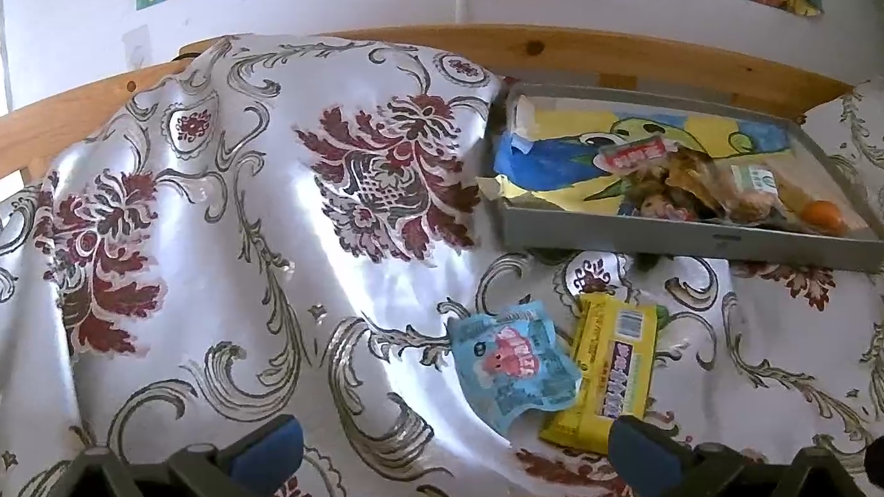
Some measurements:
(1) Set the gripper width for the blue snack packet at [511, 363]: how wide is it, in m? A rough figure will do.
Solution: Best guess: 0.07 meters.
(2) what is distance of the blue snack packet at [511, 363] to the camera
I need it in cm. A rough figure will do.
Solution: Approximately 28 centimeters.
